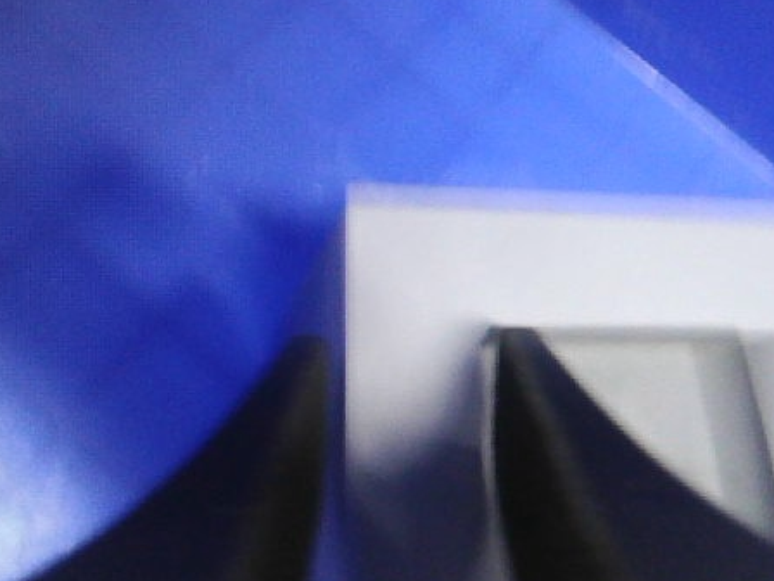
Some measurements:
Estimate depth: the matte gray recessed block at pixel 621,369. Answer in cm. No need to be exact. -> 16 centimeters
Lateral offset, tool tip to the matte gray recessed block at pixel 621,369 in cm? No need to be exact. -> right by 4 centimeters
